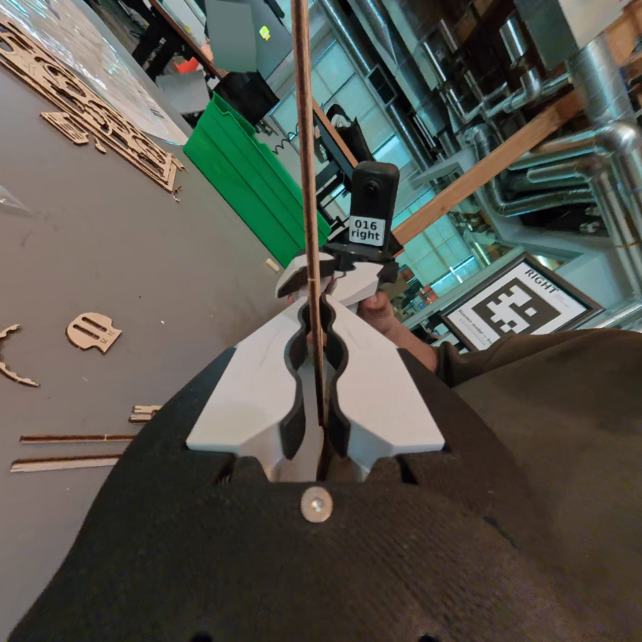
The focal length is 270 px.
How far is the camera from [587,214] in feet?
8.761

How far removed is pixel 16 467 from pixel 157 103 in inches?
25.14

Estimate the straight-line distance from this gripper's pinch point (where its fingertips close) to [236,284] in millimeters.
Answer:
206

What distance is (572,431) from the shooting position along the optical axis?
0.230 m

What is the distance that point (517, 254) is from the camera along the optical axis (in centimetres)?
350.6

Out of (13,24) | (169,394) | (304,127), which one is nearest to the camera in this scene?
(304,127)

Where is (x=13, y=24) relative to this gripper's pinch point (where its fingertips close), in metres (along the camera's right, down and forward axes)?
(-0.304, -0.279, 0.113)

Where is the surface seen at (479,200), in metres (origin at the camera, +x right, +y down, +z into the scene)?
(2.259, -1.725, 3.844)

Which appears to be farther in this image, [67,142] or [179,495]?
[67,142]

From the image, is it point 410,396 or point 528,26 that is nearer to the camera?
point 410,396

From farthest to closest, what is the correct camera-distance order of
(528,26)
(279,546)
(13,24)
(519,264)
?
(528,26) → (519,264) → (13,24) → (279,546)

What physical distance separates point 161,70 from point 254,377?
3618mm

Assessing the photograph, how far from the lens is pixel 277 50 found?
15.610ft

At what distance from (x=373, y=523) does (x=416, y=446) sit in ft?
0.073

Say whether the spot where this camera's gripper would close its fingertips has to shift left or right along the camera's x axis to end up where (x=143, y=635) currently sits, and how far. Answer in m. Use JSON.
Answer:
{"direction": "left", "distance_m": 0.024}

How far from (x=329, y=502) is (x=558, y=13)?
3.043 meters

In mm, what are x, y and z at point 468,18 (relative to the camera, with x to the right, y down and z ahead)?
(1673, -3439, 3059)

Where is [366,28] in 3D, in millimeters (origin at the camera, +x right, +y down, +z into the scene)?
(723, -4596, 4238)

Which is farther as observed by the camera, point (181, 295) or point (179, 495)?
point (181, 295)

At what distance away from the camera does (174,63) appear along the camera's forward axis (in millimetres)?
4201

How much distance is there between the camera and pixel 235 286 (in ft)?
1.063

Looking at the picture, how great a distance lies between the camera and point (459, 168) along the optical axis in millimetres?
3845

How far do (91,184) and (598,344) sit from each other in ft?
1.705

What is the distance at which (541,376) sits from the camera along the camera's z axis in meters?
0.294

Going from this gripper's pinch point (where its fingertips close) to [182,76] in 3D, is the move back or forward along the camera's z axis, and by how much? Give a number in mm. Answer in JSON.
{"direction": "forward", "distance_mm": 2340}

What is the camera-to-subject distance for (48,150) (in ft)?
0.697

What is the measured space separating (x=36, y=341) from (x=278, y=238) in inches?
15.81
